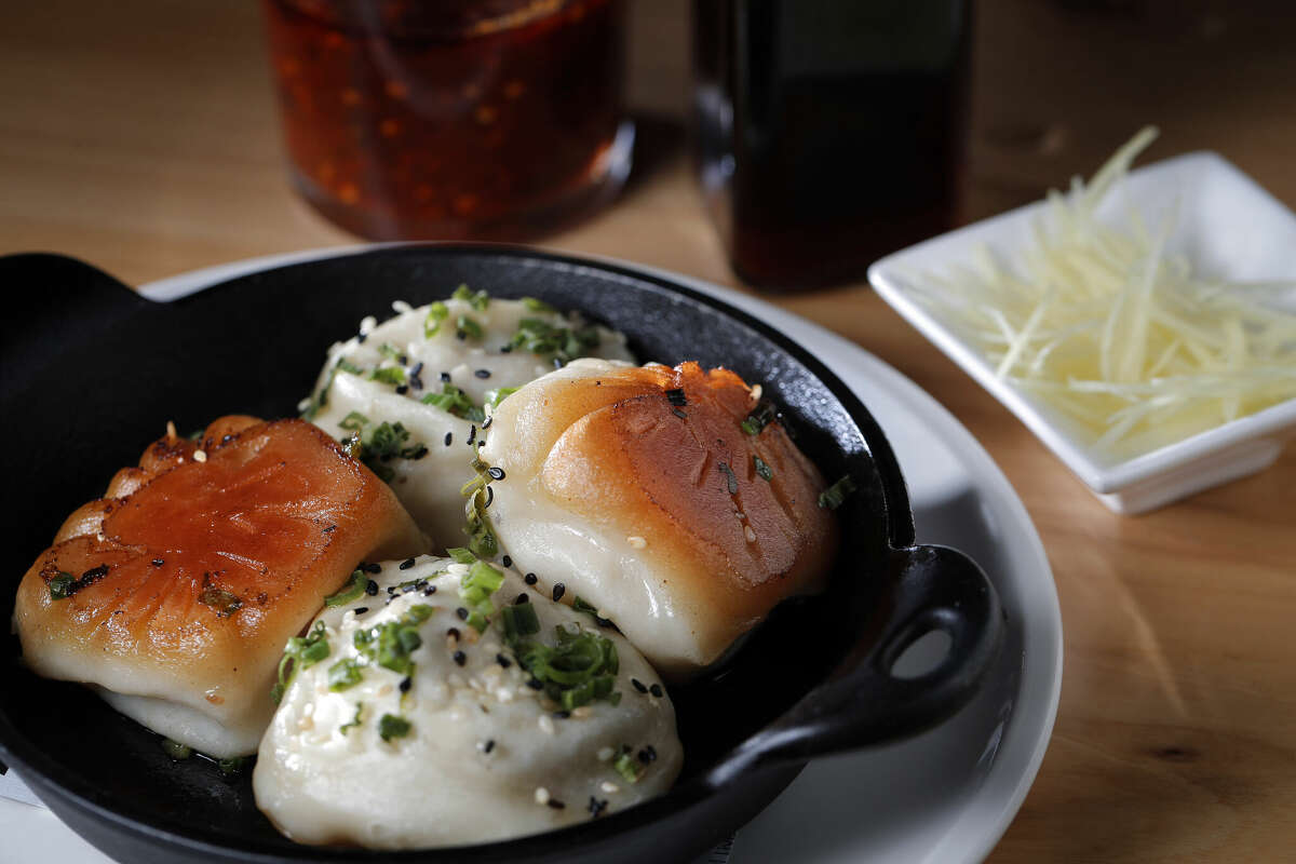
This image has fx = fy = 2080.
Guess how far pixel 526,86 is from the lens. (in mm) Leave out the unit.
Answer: 479
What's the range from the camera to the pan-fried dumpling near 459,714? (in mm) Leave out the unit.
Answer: 305
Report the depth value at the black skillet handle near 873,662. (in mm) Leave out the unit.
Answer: 301
